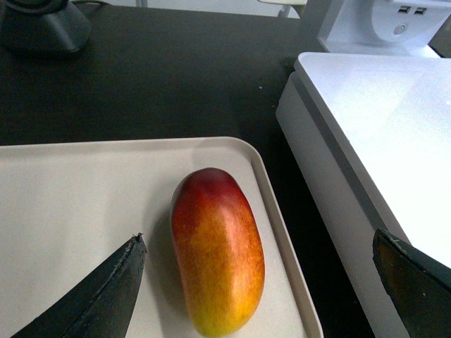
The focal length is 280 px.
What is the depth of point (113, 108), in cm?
31.5
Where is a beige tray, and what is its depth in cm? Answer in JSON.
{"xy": [64, 198], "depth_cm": 23.7}
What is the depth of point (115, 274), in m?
0.078
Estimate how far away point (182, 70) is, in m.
0.383
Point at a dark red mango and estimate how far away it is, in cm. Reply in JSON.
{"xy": [217, 251], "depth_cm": 17.0}
